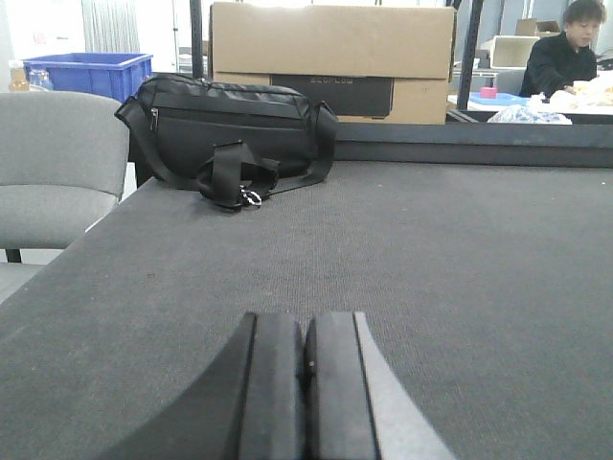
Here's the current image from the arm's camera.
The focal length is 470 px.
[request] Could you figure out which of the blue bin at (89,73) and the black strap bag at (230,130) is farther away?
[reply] My answer is the blue bin.
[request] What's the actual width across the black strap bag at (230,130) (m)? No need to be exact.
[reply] It's about 0.33 m across.
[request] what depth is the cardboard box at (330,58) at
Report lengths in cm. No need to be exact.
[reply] It's 88 cm away.
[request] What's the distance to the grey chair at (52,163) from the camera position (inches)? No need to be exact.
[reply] Its depth is about 45 in.
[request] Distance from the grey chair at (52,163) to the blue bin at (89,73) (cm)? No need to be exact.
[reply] I'd say 36 cm.
